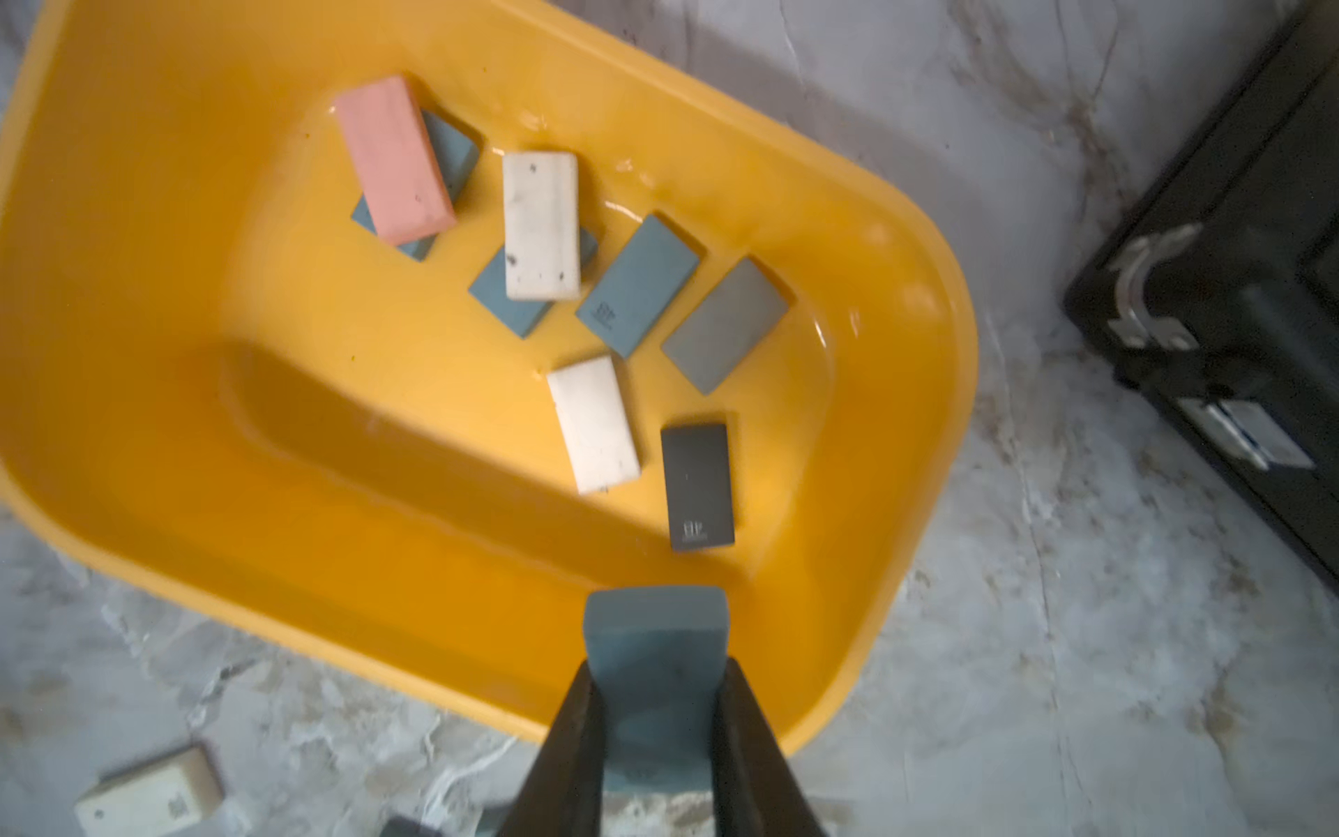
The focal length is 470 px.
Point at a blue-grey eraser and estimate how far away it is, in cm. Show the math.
Location: (653, 266)
Edge pixels: (599, 337), (676, 236)
Apparent size = √((676 - 599)² + (337 - 236)²) = 127 px
True size ≈ 4.4 cm
Distance from the camera = focal length · true size / apparent size = 470 · 4.4 / 127 = 16.3 cm
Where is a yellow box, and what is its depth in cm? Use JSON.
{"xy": [281, 440], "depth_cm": 17.9}
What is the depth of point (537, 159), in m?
0.158
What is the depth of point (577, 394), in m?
0.174
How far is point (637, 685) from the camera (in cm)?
8.5
